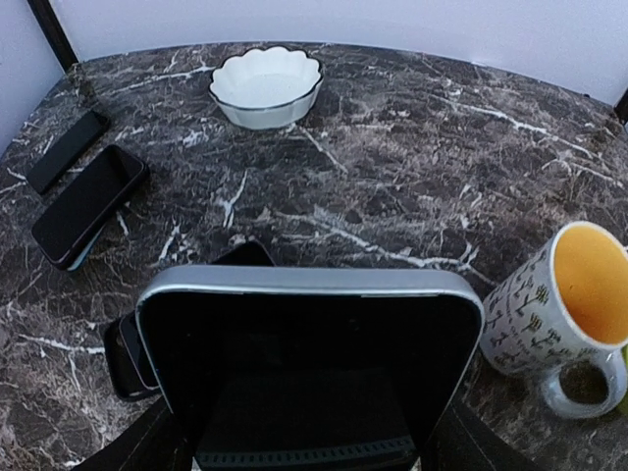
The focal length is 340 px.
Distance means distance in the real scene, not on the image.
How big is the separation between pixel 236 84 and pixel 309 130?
12.5 centimetres

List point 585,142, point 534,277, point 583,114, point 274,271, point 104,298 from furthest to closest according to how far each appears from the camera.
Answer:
point 583,114
point 585,142
point 104,298
point 534,277
point 274,271

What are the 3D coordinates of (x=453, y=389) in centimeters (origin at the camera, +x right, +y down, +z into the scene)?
(3.6, 3.7, 7.0)

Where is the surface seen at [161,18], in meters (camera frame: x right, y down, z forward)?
(-0.262, -0.399, 0.488)

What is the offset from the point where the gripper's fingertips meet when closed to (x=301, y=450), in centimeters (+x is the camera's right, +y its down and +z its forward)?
(-0.1, 0.6, -1.6)

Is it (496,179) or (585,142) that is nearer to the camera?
(496,179)

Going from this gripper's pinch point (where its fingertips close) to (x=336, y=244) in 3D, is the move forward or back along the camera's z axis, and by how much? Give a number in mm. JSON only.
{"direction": "forward", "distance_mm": 212}

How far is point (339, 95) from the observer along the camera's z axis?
1.350 feet

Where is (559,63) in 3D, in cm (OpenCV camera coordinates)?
(46.2, -31.4, 43.2)

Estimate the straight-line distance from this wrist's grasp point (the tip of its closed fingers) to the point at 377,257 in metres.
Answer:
0.217

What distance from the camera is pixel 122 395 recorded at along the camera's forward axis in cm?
22.9

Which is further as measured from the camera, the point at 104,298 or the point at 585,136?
the point at 585,136

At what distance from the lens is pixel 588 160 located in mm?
356

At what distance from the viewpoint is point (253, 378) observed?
70mm

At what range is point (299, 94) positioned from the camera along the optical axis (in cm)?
38.8

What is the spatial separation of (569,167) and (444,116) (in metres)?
0.190

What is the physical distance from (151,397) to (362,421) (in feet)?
0.206

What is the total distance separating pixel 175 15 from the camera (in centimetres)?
48.4

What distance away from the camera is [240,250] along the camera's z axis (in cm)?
27.7

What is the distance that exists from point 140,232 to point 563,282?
386 mm

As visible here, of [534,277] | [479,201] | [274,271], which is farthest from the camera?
[479,201]

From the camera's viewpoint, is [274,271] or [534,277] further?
[534,277]

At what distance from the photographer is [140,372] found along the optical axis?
23.6cm

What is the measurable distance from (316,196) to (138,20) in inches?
20.27

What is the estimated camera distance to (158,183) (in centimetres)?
35.2

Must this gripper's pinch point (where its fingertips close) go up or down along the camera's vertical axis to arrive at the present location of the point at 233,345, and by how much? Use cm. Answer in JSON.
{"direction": "up", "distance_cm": 3.0}

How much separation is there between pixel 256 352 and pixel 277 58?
42.9 centimetres
